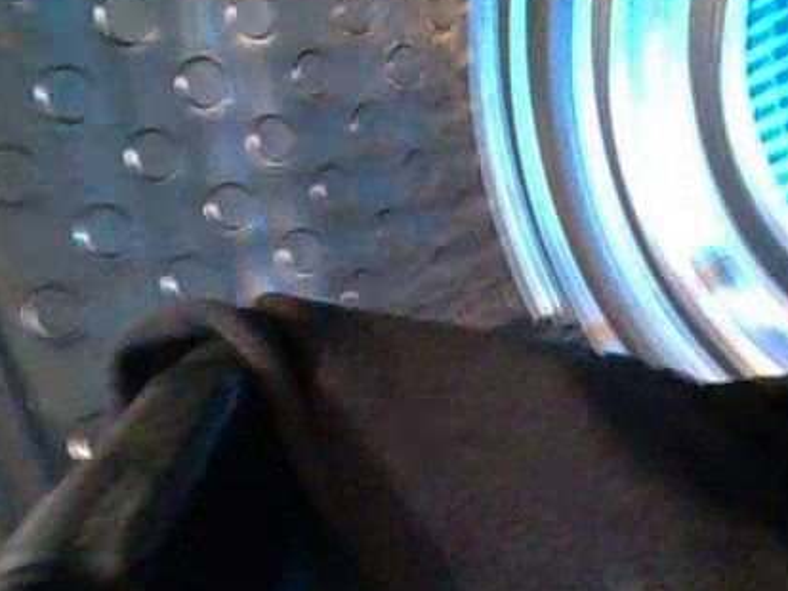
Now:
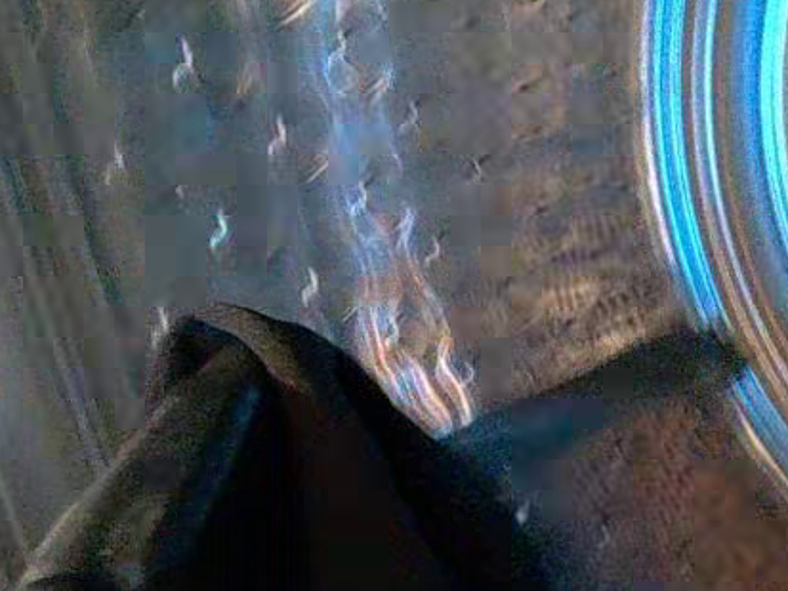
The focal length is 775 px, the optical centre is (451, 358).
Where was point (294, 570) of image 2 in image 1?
on the gripper
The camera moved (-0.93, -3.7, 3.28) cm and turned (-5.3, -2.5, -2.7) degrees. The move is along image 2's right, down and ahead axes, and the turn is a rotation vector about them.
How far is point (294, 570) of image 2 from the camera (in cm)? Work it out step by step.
Same point in image 1: it moves with the camera, so can't triangulate
Estimated depth ≈ 7.8 cm
